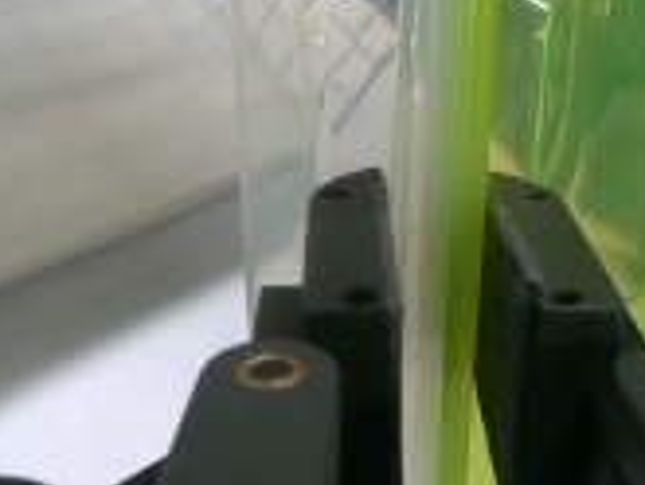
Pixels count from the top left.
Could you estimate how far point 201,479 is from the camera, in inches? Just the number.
2.4
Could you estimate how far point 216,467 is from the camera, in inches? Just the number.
2.5
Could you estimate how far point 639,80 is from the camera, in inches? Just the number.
7.3
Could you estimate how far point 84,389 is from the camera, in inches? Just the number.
12.6
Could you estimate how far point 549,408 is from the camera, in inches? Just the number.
3.2
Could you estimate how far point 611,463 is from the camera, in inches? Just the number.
3.0
